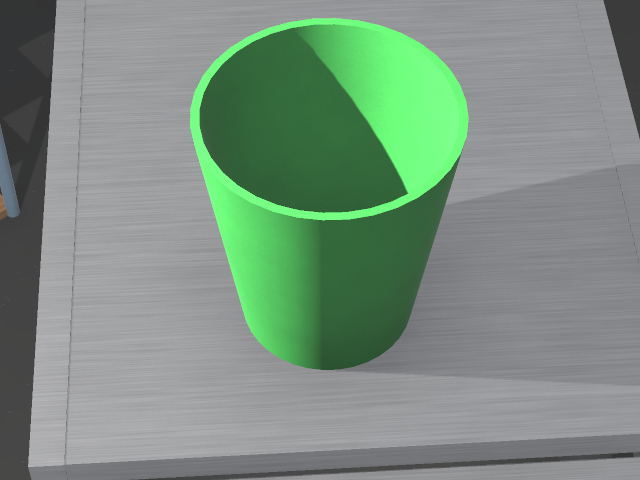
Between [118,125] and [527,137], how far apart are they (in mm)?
166

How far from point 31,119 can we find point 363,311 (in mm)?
2205

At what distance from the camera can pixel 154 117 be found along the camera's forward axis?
2.113 feet

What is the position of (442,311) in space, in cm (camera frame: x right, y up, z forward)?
(4.5, -2.6, 58.2)

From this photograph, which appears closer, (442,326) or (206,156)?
(206,156)

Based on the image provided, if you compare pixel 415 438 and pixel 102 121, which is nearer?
pixel 415 438

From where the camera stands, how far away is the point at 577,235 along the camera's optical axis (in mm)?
605

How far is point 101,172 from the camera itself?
62.5 centimetres

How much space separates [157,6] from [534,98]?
0.17m

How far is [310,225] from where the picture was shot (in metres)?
0.48

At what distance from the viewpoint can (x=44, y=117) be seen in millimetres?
2670

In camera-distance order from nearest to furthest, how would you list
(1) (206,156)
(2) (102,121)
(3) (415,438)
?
1. (1) (206,156)
2. (3) (415,438)
3. (2) (102,121)

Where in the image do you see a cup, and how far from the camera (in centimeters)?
(328, 153), 57.3 centimeters

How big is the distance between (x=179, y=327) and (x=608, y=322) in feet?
0.52

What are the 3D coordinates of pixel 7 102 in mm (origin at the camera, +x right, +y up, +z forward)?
(-535, 235, 2692)

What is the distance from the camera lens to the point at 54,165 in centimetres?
62.7

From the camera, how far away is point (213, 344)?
0.57 m

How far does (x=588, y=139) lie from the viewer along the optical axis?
637 millimetres
